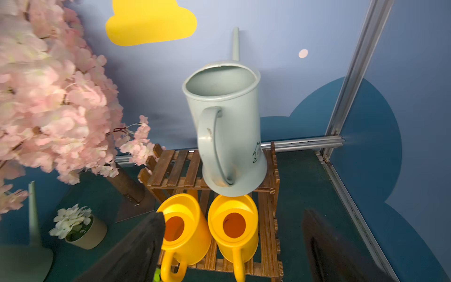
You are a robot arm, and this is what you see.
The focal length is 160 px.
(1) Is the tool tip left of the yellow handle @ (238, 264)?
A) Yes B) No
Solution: A
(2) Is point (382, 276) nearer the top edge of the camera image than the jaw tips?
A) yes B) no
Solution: B
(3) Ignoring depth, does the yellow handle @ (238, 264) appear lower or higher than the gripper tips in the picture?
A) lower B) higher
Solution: A
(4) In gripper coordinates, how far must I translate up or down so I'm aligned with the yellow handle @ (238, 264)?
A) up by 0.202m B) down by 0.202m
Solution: B
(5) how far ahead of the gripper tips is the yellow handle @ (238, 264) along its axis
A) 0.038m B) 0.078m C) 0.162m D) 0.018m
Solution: B
